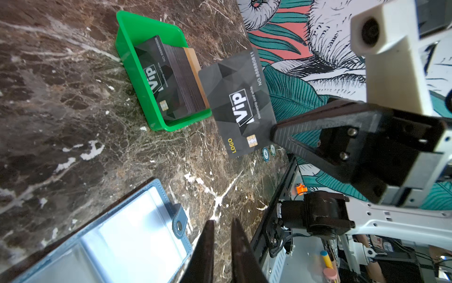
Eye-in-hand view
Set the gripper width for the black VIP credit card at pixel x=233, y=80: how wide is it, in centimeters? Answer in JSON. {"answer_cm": 5.4}
